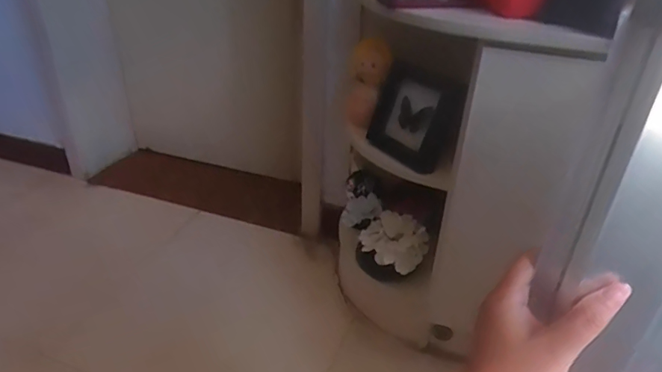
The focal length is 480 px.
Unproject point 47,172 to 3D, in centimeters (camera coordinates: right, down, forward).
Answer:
(-95.1, -4.4, 161.5)

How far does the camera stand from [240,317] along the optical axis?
1515 mm

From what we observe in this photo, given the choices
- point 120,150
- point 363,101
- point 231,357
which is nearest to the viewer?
point 363,101

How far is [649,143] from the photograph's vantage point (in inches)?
9.63

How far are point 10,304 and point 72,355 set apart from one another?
0.230 metres

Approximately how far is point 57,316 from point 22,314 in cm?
9.0

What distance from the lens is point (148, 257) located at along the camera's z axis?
4.668ft

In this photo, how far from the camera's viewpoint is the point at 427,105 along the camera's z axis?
36.06 inches

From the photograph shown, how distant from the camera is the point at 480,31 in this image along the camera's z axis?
0.706m

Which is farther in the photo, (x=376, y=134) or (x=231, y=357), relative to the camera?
(x=231, y=357)

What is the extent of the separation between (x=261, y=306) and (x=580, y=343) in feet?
4.271

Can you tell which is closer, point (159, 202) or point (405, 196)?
point (405, 196)

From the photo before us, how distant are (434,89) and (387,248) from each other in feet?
1.054

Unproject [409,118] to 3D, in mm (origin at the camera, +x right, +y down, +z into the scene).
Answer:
(153, -132, 942)

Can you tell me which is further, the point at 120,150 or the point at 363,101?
the point at 120,150

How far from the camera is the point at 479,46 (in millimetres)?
710

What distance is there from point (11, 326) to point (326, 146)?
40.29 inches

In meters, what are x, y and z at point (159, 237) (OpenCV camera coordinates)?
(-0.504, 0.153, 1.415)

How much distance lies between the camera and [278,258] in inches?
56.16

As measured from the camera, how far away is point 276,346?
1560mm

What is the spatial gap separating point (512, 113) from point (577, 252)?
21.17 inches

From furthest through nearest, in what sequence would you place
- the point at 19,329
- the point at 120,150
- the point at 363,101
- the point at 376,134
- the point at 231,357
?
the point at 120,150 → the point at 231,357 → the point at 19,329 → the point at 363,101 → the point at 376,134

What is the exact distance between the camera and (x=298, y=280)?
1461 mm
